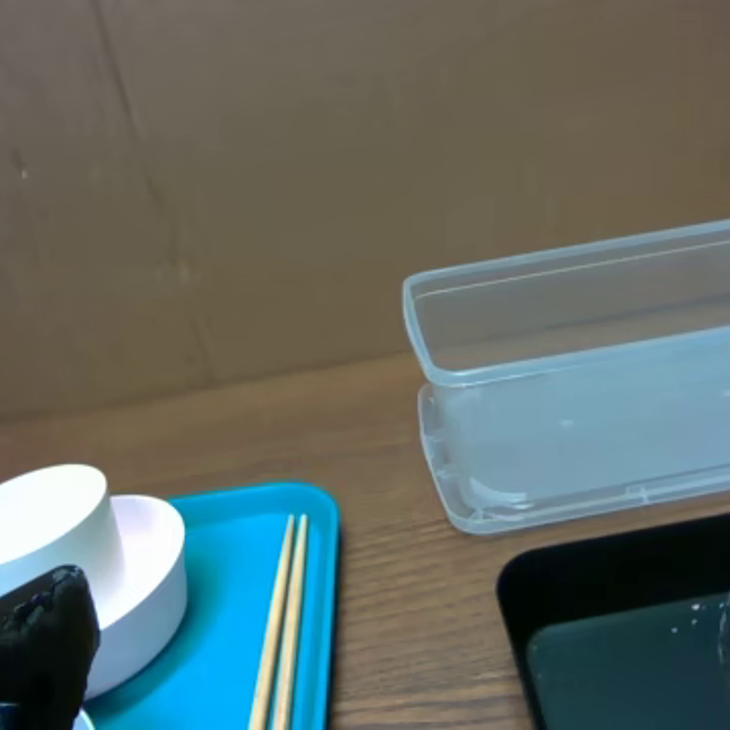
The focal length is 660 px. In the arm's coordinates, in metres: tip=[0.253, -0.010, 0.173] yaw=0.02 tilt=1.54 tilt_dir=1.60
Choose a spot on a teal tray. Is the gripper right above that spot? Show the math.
Teal tray: pixel (193, 690)
Spot straight below the gripper: below the picture
Offset right in the picture ≈ -0.135 m
Offset up in the picture ≈ 0.143 m
Picture right, in the arm's axes = (cos(yaw), sin(yaw)) = (cos(0.02), sin(0.02)) = (1.000, 0.020)
Picture up, in the arm's axes = (-sin(yaw), cos(yaw)) = (-0.020, 1.000)
Move = offset right × picture right + offset up × picture up = -0.135 × (1.000, 0.020) + 0.143 × (-0.020, 1.000) = (-0.138, 0.140) m
Goal = tip + move = (0.253, -0.010) + (-0.138, 0.140) = (0.115, 0.130) m
Length of the move = √((-0.138)² + 0.140²) = 0.197 m
Lined up (within 0.02 m)? 0.197 ≥ 0.02, so no
